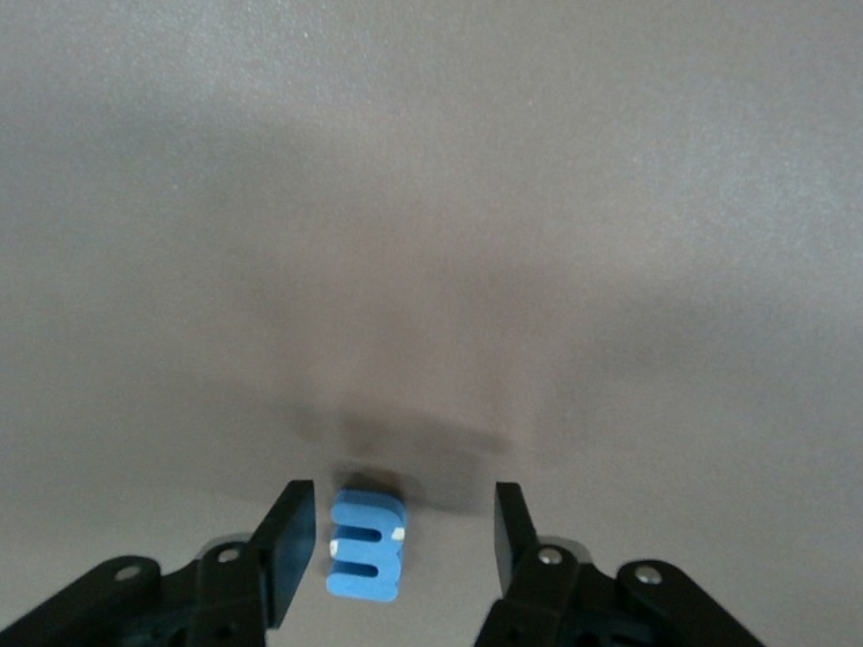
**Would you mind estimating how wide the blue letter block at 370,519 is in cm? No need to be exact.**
2

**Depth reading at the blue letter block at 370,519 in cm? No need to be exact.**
16

